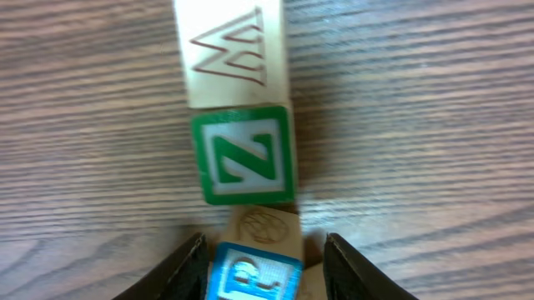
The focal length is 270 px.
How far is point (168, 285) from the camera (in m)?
0.06
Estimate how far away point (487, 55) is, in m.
0.10
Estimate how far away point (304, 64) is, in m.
0.10
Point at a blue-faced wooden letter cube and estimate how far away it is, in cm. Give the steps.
Location: (256, 270)
Edges: (217, 253), (301, 253)
Apparent span = 301 - 217 = 84 px
Actual span ≈ 2.9 cm
Distance = focal length * actual span / apparent span = 270 * 2.9 / 84 = 9.3 cm
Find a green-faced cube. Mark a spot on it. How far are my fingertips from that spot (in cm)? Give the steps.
Where the fingertips would meet: at (264, 248), depth ≈ 9.5 cm
Green-faced cube: at (242, 137), depth ≈ 8.1 cm
Forward = object depth - fingertip depth = 8.1 - 9.5 = -1.4 cm
Right of the fingertips ≈ -0.6 cm
Down from the fingertips ≈ -3.8 cm
Total distance = sqrt(forward^2 + right^2 + down^2) = sqrt((-1.4)^2 + (-0.6)^2 + (-3.8)^2) = 4.1 cm
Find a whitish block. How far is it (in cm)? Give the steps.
Location: (230, 29)
Edges: (181, 54), (285, 51)
Apparent span = sqrt((285 - 181)^2 + (54 - 51)^2) = 104 px
Actual span ≈ 2.9 cm
Distance = focal length * actual span / apparent span = 270 * 2.9 / 104 = 7.5 cm
